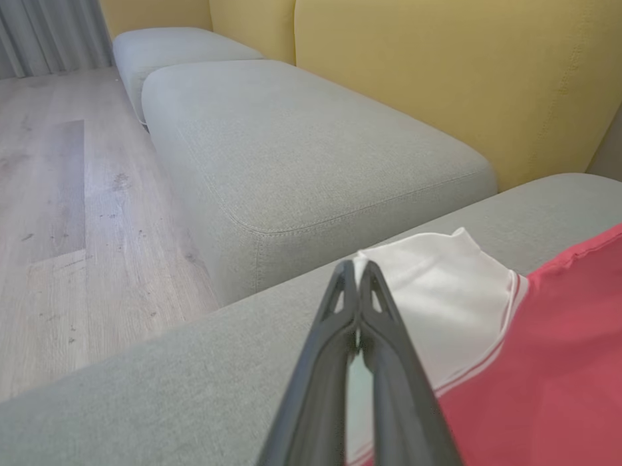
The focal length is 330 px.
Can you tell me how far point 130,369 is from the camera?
266mm

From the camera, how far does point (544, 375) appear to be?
0.20m

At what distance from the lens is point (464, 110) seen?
703 millimetres

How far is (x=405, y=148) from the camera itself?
23.79 inches

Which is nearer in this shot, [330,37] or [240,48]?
[330,37]

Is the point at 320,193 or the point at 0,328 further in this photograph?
the point at 0,328

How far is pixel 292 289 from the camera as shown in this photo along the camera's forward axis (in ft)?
1.08

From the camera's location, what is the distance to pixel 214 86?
919mm

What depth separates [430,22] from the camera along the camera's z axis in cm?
73.6

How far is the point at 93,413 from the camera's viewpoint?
23.2 centimetres

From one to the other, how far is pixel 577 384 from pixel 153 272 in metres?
0.91

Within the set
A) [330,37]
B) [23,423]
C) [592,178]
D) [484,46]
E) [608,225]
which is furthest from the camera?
[330,37]

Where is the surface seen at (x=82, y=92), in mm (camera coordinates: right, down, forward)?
(-1430, -889, 2221)

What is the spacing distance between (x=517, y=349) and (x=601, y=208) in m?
0.34

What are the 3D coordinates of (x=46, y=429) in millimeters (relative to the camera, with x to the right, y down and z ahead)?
(-177, 132, 227)

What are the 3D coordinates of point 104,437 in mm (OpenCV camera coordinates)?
(-132, 131, 215)

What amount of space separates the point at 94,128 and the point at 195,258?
48.03 inches

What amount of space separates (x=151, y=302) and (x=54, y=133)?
136.4 cm

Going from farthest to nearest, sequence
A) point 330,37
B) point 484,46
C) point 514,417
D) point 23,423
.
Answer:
1. point 330,37
2. point 484,46
3. point 23,423
4. point 514,417

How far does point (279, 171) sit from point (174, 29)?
6.125 ft

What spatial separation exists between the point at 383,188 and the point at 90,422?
0.44 meters

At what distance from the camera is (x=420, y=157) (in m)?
0.58

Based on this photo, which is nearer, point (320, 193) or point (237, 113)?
point (320, 193)
